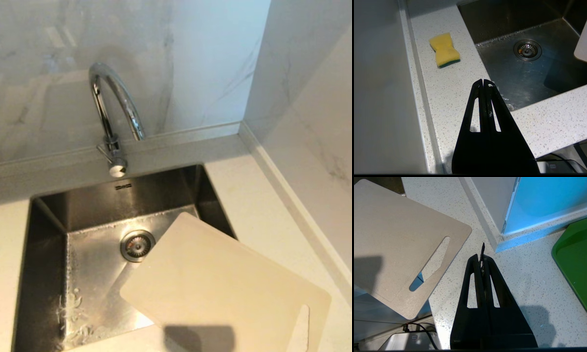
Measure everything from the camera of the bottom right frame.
The spot at pixel (514,250) — depth, in cm? Round it. Say it as you would aloud. -> thirty-seven centimetres
dist the spot at pixel (416,248) to the spot at pixel (390,267), in cm? Round it. Say it as you would aloud. -> seven centimetres
Checking: how far is the spot at pixel (420,282) from my camera right now, in cm? Round it. Say it as you would aloud. -> thirty-five centimetres
Of the spot at pixel (416,248) and the spot at pixel (358,322), which is a longer way from the camera? -> the spot at pixel (358,322)
